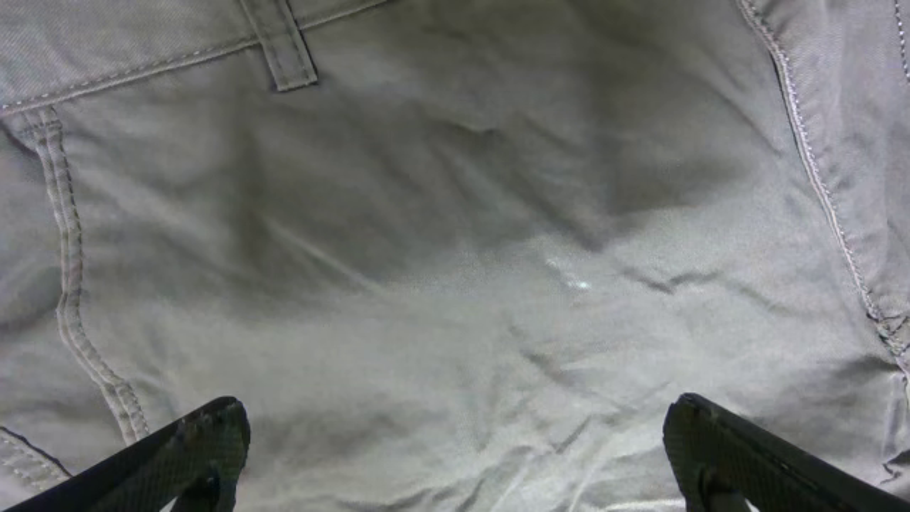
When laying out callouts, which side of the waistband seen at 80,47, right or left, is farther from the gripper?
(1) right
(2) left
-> 2
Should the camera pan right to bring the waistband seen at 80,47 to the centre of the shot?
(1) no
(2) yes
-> 1
